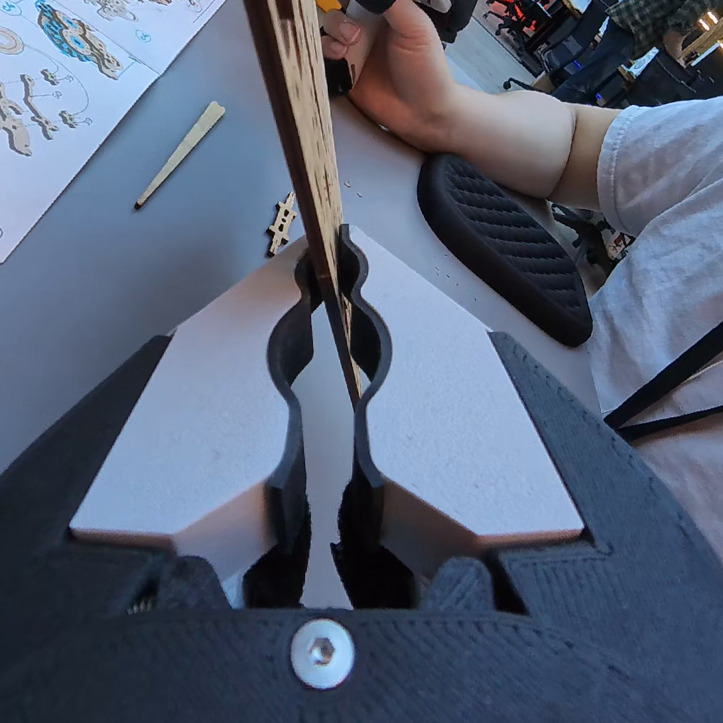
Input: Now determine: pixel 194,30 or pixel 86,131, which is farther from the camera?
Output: pixel 194,30
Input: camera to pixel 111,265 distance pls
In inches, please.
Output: roughly 7.4 inches
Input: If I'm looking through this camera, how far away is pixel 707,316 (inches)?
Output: roughly 14.5 inches
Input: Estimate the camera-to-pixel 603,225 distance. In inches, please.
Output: roughly 109.7 inches
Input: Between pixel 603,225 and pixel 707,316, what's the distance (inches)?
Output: roughly 107.2 inches
